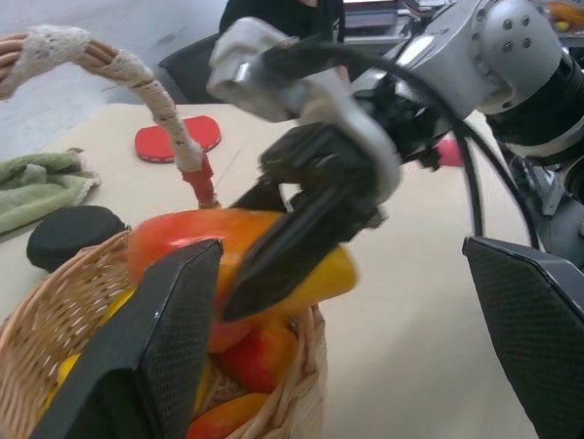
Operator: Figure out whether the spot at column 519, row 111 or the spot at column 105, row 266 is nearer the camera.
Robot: The spot at column 519, row 111.
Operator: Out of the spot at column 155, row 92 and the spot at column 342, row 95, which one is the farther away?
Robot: The spot at column 155, row 92.
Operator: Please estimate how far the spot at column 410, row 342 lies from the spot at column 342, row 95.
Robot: 229 mm.
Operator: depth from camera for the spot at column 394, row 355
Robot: 307 mm.
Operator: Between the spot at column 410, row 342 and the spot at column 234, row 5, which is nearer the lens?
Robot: The spot at column 410, row 342.
